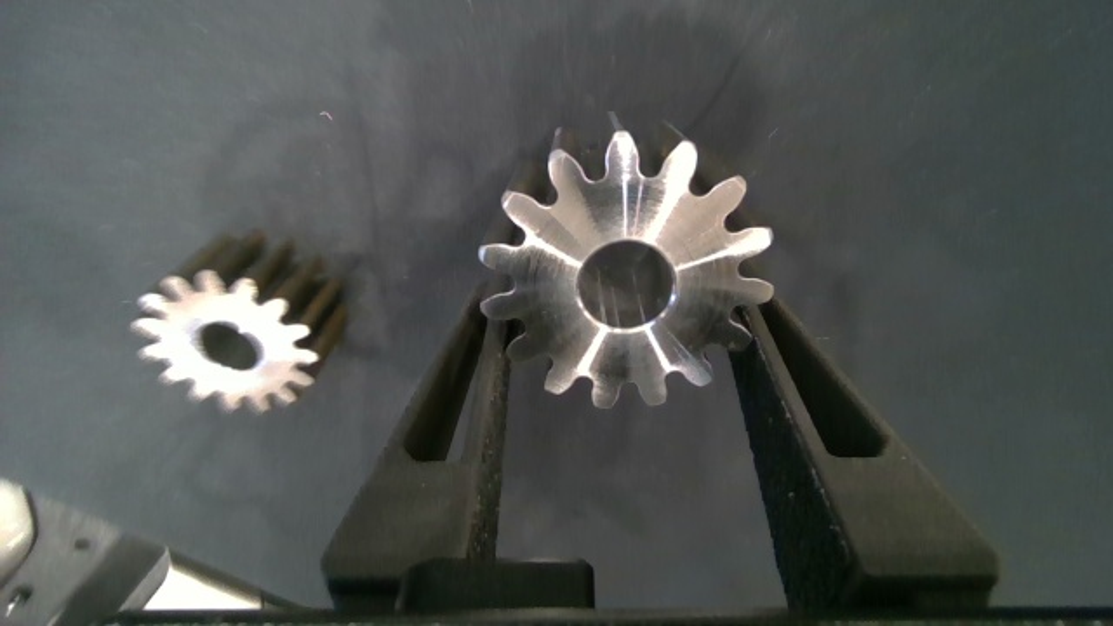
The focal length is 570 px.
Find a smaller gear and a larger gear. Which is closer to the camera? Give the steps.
Smaller gear: pixel (246, 336), depth ≈ 14.4 cm
Larger gear: pixel (628, 301), depth ≈ 9.6 cm
Comparison: 9.6 < 14.4
Closer: larger gear
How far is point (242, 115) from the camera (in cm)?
13.2
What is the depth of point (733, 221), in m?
0.124
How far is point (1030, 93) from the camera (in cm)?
13.3
